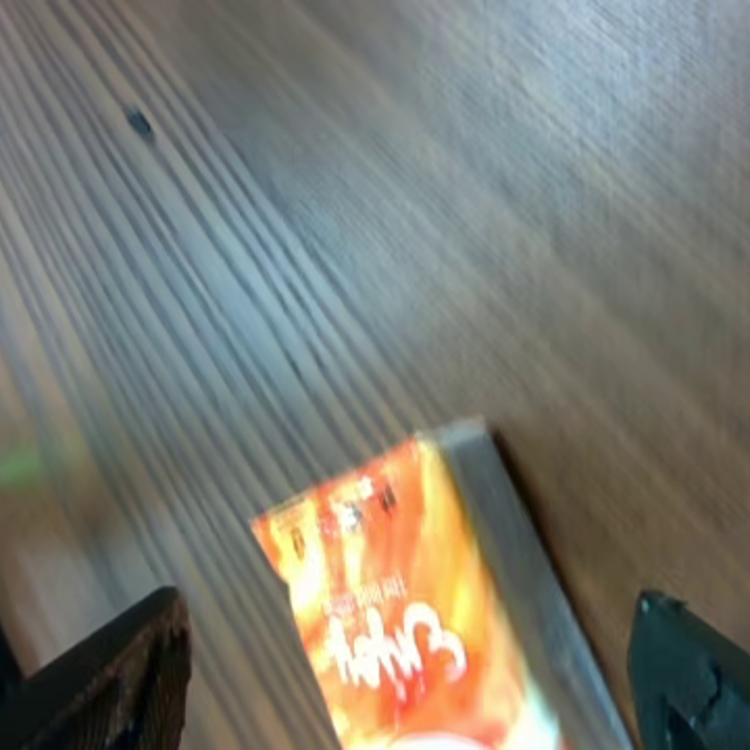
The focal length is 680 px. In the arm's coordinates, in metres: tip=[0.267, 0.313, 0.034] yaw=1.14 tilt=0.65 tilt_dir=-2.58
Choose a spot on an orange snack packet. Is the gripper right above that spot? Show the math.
Orange snack packet: pixel (367, 542)
Going straight down, the gripper lands at: (483, 570)
Error right in the picture ~ -0.022 m
Error up in the picture ~ 0.002 m
Picture right, in the arm's axes = (cos(yaw), sin(yaw)) = (cos(1.14), sin(1.14)) = (0.418, 0.909)
Picture up, in the arm's axes = (-sin(yaw), cos(yaw)) = (-0.909, 0.418)
Move = error right * picture right + error up * picture up = -0.022 * (0.418, 0.909) + 0.002 * (-0.909, 0.418) = (-0.011, -0.019) m
Goal = tip + move = (0.267, 0.313) + (-0.011, -0.019) = (0.256, 0.294) m
Length of the move = sqrt((-0.011)**2 + (-0.019)**2) = 0.022 m
Lined up (within 0.02 m)? 0.022 >= 0.02, so no
